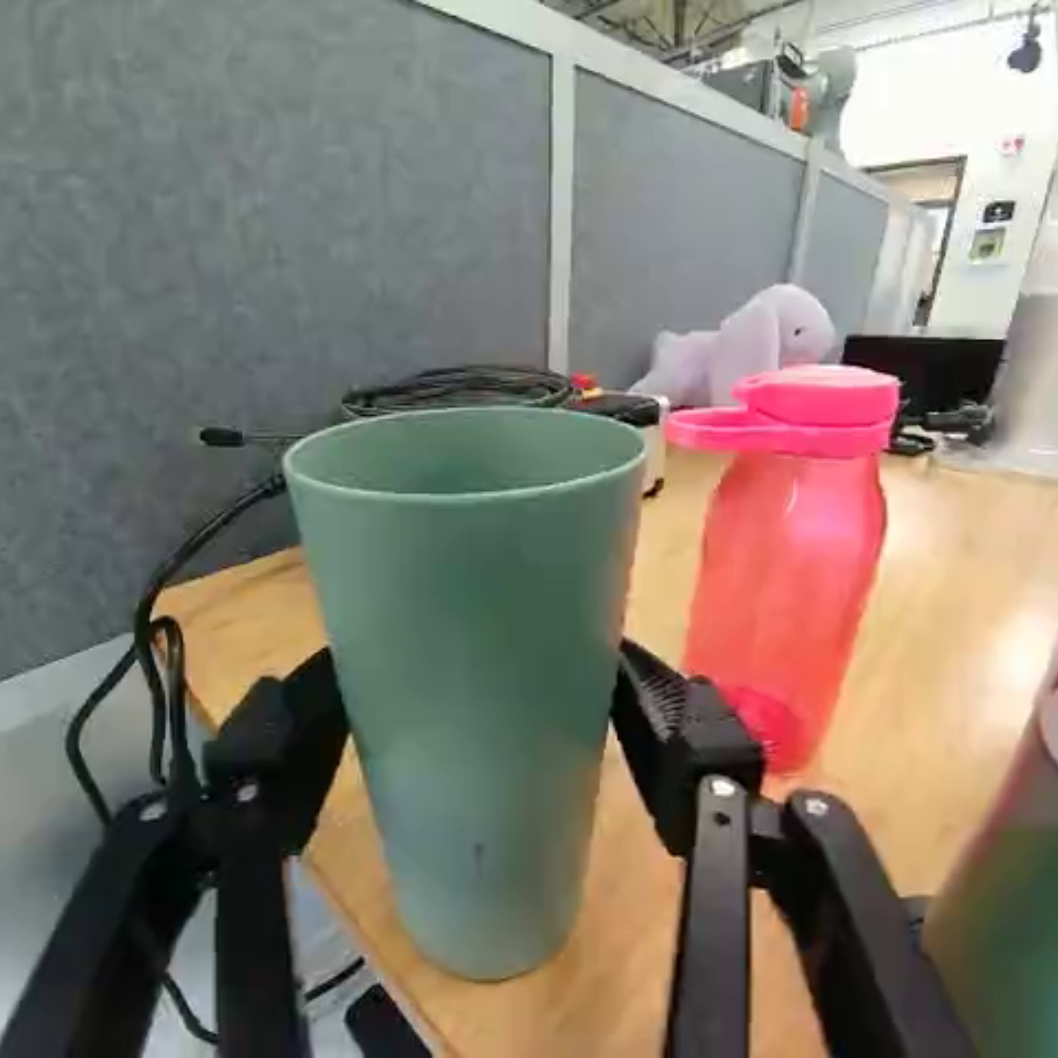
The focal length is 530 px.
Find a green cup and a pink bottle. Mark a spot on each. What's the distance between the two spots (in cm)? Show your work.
Green cup: at (468, 530), depth ≈ 9.3 cm
Pink bottle: at (796, 527), depth ≈ 19.4 cm
Gap across the image ≈ 11.9 cm
Depth gap = 19.4 − 9.3 = 10.1 cm
Distance = √(gap across the image² + depth gap²) = √(11.9² + 10.1²) = 15.6 cm
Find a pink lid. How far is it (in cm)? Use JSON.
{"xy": [821, 408], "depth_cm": 18.1}
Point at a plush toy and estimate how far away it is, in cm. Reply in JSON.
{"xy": [781, 329], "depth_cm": 66.7}
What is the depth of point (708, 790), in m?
0.118
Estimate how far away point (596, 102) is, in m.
0.631
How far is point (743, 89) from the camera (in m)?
1.123
